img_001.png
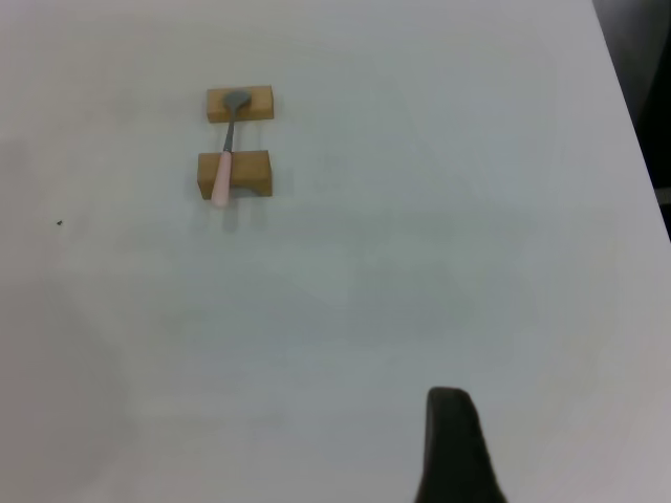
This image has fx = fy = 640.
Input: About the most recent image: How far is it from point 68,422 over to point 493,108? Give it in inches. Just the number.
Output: 17.9
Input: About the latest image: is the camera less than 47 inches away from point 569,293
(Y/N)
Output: Y
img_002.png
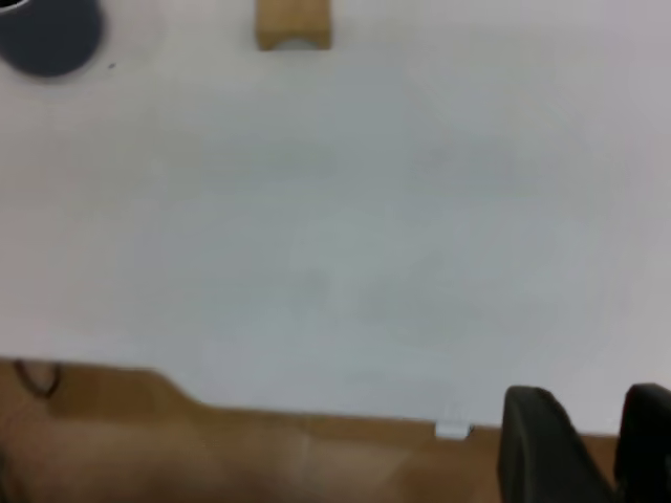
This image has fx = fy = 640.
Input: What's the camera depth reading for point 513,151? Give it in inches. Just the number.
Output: 19.8
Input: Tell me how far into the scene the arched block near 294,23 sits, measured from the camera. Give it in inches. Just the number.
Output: 20.1
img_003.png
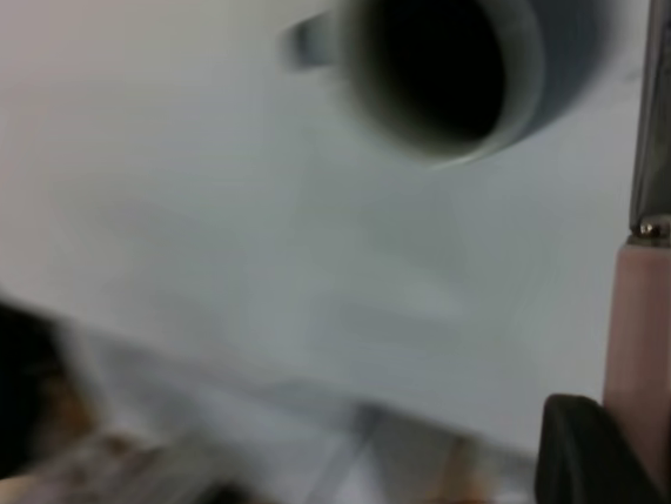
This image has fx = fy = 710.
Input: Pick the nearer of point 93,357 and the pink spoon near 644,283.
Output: pink spoon near 644,283
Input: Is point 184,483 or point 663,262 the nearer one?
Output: point 663,262
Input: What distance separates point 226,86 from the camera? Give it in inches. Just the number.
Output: 17.5
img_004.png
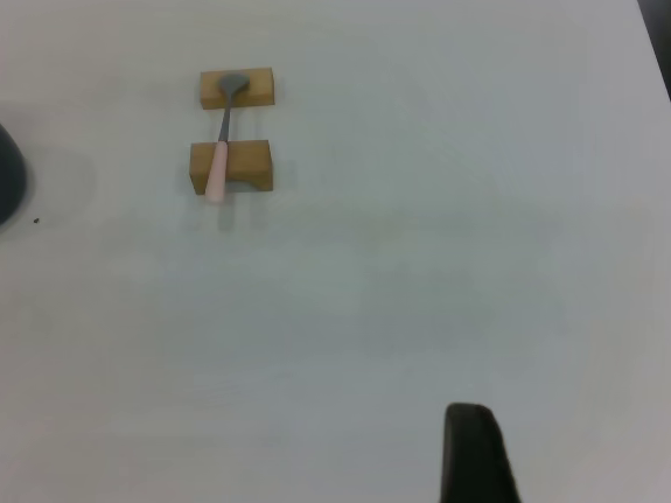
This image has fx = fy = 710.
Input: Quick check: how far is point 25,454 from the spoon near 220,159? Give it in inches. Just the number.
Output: 9.6
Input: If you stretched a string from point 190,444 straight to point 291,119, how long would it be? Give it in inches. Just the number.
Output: 11.1
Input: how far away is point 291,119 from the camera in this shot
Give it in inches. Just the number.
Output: 23.7
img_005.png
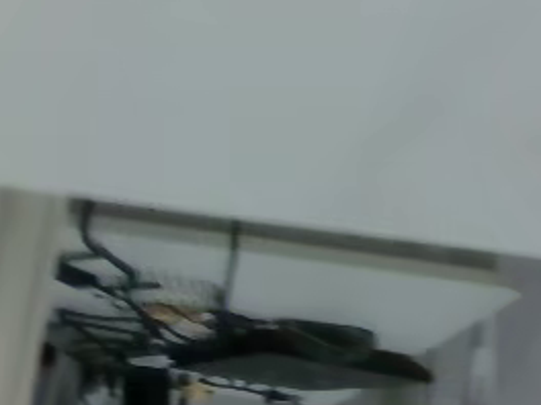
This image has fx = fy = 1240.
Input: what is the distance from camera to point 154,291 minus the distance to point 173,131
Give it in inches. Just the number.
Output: 34.9
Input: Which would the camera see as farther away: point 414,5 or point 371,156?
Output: point 371,156
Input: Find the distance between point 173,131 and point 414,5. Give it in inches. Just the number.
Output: 7.8
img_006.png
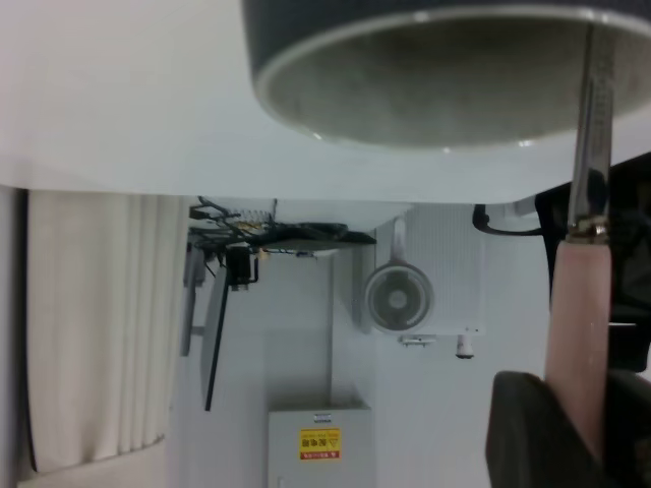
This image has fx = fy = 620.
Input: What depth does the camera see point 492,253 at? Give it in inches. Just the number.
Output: 123.8
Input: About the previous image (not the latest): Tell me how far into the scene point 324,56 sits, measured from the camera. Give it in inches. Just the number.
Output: 19.7
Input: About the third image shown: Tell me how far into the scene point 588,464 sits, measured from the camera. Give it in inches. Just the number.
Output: 3.9
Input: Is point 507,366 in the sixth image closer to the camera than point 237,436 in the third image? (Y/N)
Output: N
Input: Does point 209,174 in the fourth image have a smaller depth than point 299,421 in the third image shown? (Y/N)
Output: Y
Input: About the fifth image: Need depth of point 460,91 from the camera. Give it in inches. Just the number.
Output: 20.5
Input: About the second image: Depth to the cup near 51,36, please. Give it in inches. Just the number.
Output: 21.0
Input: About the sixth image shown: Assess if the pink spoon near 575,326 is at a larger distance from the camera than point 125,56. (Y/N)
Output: N
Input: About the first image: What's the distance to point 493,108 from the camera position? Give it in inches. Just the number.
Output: 24.0
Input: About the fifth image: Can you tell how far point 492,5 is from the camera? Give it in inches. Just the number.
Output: 17.5
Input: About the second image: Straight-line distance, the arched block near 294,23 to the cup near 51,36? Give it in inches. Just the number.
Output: 8.0
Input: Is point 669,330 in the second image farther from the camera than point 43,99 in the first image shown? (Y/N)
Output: N
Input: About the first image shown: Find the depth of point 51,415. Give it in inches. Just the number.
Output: 18.4
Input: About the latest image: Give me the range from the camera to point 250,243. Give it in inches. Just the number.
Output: 79.7
